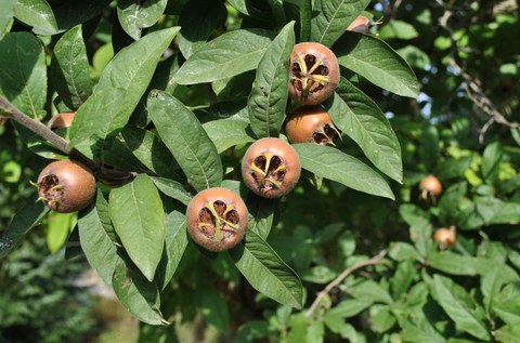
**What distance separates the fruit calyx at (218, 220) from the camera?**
Approx. 48 centimetres

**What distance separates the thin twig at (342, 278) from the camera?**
Approx. 90 centimetres

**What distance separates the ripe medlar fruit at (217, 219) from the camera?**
Approx. 48 centimetres

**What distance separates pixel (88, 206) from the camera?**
Approx. 52 centimetres

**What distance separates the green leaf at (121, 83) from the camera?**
Approx. 52 centimetres

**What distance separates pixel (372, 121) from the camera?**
Approx. 54 centimetres

